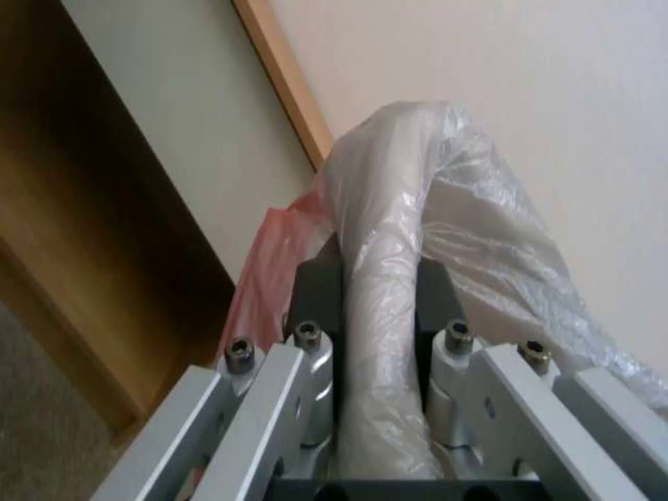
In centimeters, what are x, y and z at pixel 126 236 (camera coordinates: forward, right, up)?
(60.2, -37.0, 2.0)

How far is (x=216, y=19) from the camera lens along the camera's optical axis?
0.344 meters

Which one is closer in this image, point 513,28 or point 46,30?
point 46,30

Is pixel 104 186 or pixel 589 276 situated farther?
pixel 589 276

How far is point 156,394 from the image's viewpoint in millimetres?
510

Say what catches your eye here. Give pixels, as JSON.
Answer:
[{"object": "bag", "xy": [378, 307]}]

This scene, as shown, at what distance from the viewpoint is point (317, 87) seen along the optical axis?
681 mm

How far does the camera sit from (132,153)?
2.212 ft

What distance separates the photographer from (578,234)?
779 mm

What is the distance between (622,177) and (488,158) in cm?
82.1

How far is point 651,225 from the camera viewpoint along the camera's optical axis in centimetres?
75.4

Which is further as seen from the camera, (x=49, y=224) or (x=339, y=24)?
(x=339, y=24)

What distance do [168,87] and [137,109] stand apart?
0.040 m

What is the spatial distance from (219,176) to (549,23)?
2.179ft

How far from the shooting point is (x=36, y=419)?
43.2cm

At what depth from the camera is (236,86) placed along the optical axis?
0.363m

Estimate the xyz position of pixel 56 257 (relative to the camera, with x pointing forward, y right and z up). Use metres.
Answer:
(0.468, -0.385, -0.006)

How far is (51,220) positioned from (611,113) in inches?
39.82
